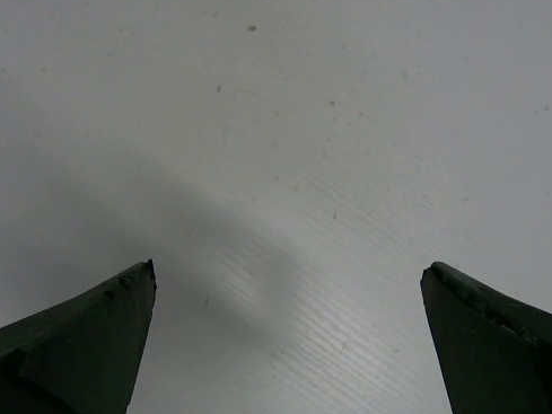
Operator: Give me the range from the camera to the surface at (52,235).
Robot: 0.241 meters
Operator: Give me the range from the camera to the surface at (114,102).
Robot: 0.255 meters
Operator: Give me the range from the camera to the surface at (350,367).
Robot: 0.263 meters
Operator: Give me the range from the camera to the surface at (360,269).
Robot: 0.271 meters
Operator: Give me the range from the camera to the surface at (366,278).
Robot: 0.271 meters
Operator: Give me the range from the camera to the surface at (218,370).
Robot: 0.249 meters
